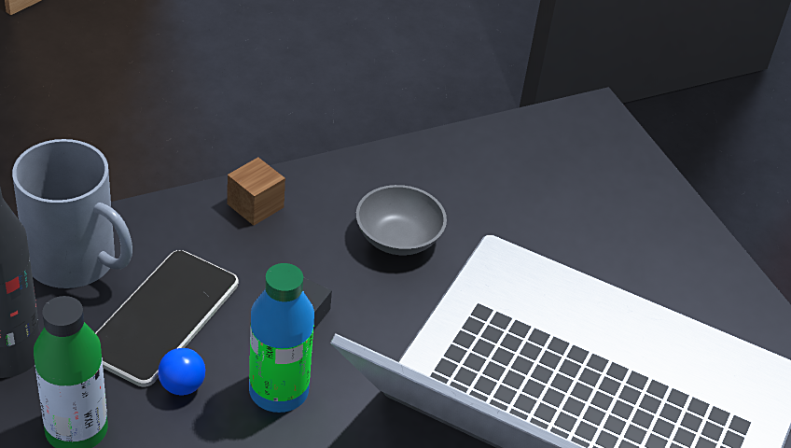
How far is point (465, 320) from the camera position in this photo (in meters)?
1.260

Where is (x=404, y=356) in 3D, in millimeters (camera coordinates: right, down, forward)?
(8, 116, 1223)

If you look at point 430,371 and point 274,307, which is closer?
point 274,307

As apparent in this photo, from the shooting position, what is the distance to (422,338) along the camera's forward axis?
1.240 meters

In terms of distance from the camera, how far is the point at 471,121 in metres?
1.478

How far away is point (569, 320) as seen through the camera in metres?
1.271

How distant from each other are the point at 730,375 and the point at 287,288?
421 mm

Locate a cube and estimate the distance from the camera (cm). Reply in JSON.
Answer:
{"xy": [256, 190], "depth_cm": 131.6}

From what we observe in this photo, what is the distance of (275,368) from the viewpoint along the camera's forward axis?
1141 millimetres

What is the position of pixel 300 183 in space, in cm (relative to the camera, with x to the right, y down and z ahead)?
(-9.4, -4.1, 138.7)

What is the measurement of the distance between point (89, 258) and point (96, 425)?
7.12 inches

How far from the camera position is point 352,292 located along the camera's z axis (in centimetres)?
128.8

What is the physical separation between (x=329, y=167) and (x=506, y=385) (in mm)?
323

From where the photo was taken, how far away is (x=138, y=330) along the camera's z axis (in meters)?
1.222

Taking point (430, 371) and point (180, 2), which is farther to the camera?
point (180, 2)

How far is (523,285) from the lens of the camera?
1.298 meters

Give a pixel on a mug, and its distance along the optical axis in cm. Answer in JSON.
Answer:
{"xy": [70, 225], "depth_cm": 120.7}

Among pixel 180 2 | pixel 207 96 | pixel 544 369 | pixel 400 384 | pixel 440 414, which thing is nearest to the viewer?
pixel 400 384

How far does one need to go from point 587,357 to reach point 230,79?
58.42 inches
